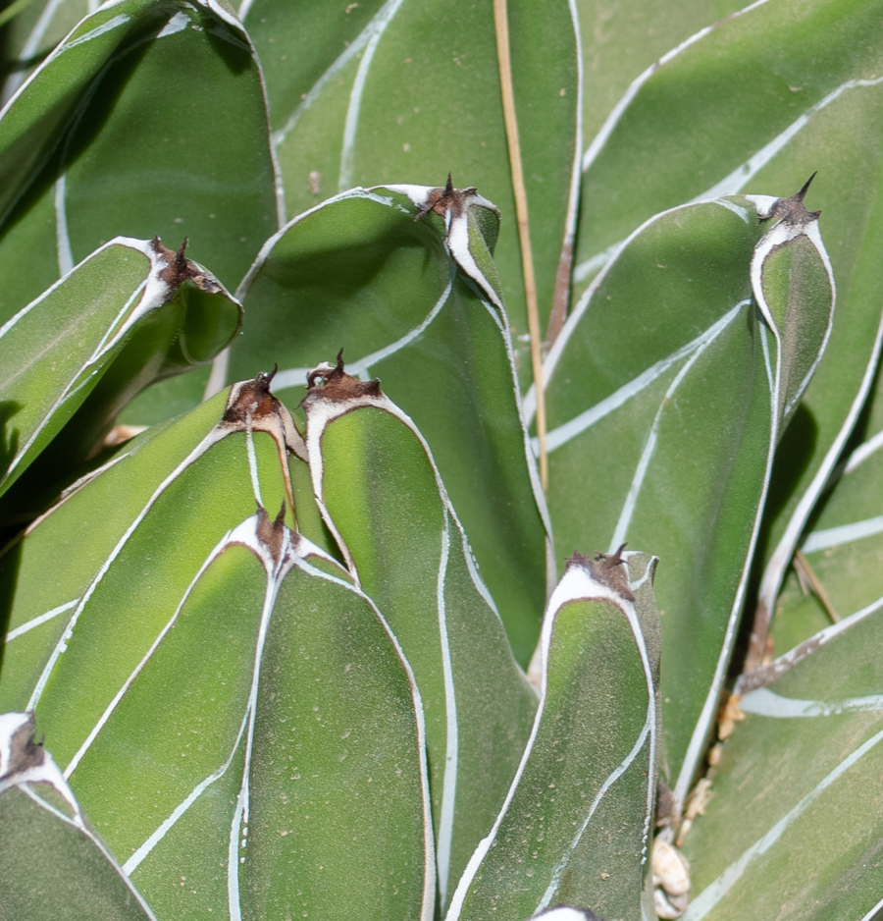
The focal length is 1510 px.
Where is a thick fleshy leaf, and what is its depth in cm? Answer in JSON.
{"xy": [685, 424], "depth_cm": 29.2}
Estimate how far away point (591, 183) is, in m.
0.330
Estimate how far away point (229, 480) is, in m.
0.254
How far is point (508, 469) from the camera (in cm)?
28.2
